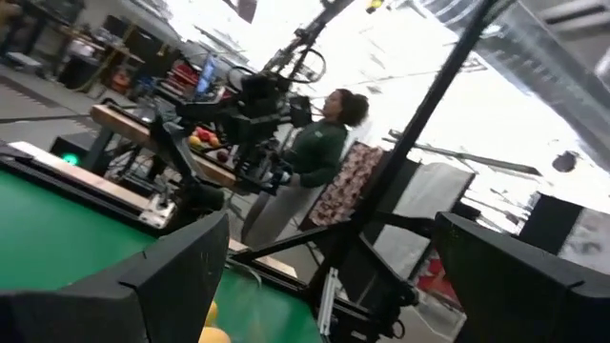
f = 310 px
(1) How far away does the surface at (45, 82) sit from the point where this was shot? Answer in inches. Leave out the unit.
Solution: 180.9
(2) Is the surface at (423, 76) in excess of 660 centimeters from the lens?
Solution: no
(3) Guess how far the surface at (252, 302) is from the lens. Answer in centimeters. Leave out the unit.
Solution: 63.3
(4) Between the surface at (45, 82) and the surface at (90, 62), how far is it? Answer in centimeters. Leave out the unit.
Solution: 71.0
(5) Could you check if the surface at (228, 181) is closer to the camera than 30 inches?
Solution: no
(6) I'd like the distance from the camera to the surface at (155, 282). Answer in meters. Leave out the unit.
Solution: 0.063
